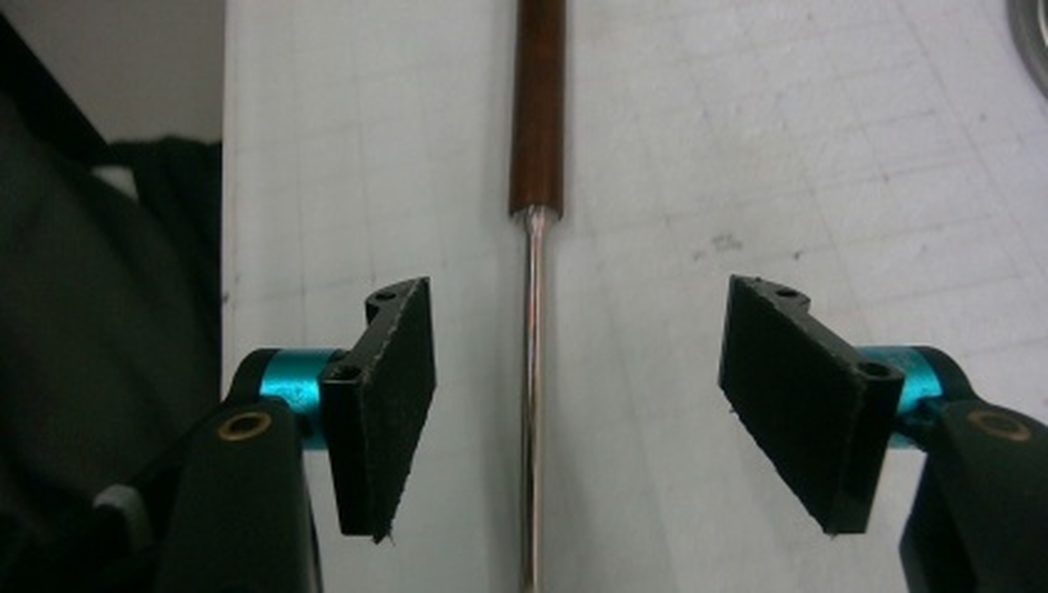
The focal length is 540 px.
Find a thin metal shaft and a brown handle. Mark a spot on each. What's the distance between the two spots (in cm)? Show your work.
Thin metal shaft: pixel (540, 216), depth ≈ 16.8 cm
Brown handle: pixel (537, 166), depth ≈ 16.8 cm
Offset in the image plane ≈ 1.6 cm
Depth offset = 16.8 − 16.8 = 0.0 cm
Distance = √(offset in the image plane² + depth offset²) = √(1.6² + 0.0²) = 1.6 cm
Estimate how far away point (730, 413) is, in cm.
15.0
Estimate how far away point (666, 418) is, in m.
0.151
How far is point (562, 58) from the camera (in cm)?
18.6
